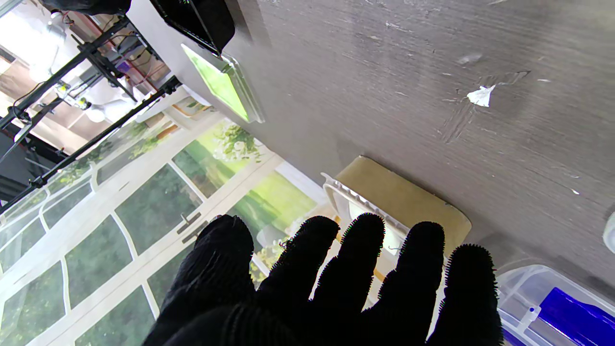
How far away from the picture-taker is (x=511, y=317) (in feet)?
0.670

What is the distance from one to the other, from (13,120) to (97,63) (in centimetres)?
56.1

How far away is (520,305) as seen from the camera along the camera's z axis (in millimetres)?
207

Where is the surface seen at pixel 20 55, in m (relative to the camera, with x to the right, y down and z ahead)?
(-2.235, -1.029, 2.047)

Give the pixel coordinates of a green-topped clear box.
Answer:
[218,81]

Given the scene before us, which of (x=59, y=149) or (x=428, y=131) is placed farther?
(x=59, y=149)

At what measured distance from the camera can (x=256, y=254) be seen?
53.3 cm

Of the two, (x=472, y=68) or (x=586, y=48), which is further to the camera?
(x=472, y=68)

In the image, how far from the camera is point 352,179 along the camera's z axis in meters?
0.303

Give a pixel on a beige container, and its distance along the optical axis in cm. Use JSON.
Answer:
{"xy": [403, 197], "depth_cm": 27.7}

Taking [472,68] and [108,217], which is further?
[108,217]

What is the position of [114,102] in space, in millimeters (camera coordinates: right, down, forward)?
(-1575, -685, 2203)

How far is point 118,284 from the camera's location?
59.4 cm

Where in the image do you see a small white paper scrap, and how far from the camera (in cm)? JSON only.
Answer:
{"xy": [480, 95], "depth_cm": 15.0}

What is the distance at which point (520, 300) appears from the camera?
0.211 m

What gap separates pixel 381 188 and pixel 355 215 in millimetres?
64

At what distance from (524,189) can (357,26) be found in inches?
6.31

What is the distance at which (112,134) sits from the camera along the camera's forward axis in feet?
3.350

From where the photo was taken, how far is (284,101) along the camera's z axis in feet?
1.251

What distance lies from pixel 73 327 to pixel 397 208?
0.719m
